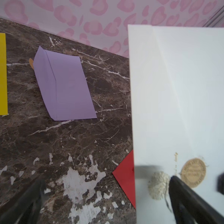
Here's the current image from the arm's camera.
Measured from the fingertips, the round gold seal located at x=193, y=173 is 74mm away.
Measured from the fingertips, the white envelope located at x=189, y=87 is 94mm away.
